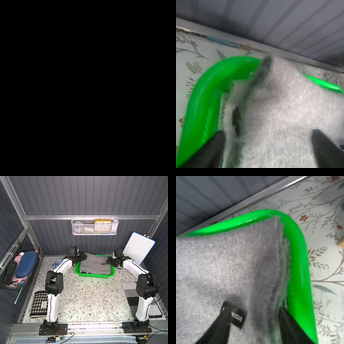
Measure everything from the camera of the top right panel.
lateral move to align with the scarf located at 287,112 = right: 3 cm
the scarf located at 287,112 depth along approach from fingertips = 5 cm
